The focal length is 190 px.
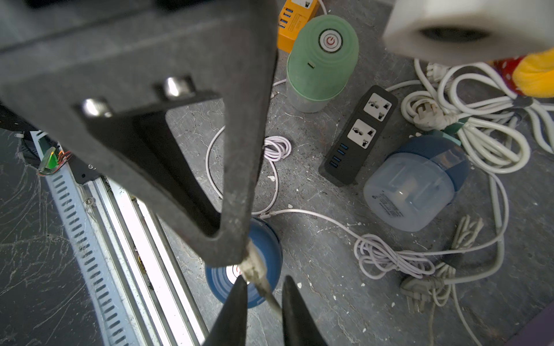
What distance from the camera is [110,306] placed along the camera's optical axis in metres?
0.293

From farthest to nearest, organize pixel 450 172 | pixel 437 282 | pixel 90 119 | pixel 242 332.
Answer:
pixel 437 282 → pixel 450 172 → pixel 242 332 → pixel 90 119

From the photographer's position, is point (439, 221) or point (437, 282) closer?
point (437, 282)

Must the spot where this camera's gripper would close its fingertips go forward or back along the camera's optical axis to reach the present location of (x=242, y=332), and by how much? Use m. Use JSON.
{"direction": "back", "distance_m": 0.018}

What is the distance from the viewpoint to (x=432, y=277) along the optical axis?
10.98 inches

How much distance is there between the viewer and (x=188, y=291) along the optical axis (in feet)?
0.995

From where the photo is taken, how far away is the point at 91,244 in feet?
1.002

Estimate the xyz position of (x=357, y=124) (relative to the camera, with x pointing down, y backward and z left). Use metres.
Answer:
(-0.071, -0.302, -0.142)

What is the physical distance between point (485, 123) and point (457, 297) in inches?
9.85

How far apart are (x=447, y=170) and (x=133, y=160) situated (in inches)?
12.25

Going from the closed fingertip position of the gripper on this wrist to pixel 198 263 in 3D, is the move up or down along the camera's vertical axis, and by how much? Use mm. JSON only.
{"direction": "down", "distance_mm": 81}

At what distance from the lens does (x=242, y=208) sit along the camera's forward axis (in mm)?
68

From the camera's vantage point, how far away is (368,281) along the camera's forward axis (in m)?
0.299

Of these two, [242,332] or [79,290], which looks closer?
[242,332]

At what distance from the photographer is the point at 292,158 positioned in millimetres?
325

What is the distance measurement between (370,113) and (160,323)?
438 mm

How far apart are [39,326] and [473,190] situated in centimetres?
70.6

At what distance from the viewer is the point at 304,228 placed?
310mm

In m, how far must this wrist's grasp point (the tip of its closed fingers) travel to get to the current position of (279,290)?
0.234

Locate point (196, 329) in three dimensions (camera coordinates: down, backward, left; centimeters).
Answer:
(21.8, -29.1, 10.5)

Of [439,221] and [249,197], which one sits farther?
[439,221]

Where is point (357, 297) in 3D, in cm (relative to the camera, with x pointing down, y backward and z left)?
(17.7, -29.6, -13.9)

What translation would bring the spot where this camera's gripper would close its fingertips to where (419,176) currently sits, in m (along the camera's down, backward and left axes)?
(-0.048, -0.140, -0.185)

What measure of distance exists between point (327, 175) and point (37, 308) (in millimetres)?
479

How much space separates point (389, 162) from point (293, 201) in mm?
147

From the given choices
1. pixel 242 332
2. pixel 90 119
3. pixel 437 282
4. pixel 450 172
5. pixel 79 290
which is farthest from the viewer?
pixel 79 290

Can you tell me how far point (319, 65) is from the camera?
0.228m
